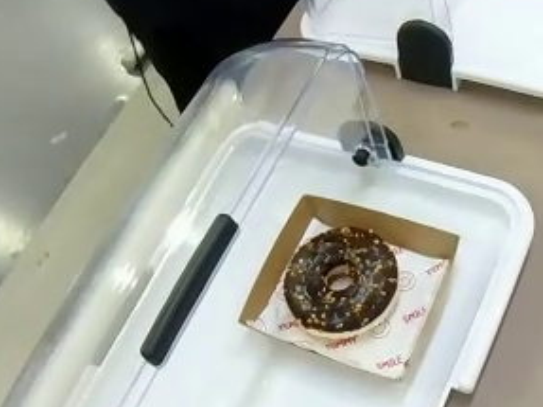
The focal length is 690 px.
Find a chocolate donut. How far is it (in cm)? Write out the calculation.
Location: (343, 275)
Endpoints: (289, 307), (392, 255)
Size in the image = sqrt((392 - 289)^2 + (307 - 255)^2) = 115 px
True size: about 9.1 cm
Distance = focal length * true size / size in the image = 690 * 9.1 / 115 = 54.6 cm
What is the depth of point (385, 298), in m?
0.523
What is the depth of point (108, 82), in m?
2.164
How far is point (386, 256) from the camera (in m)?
0.536
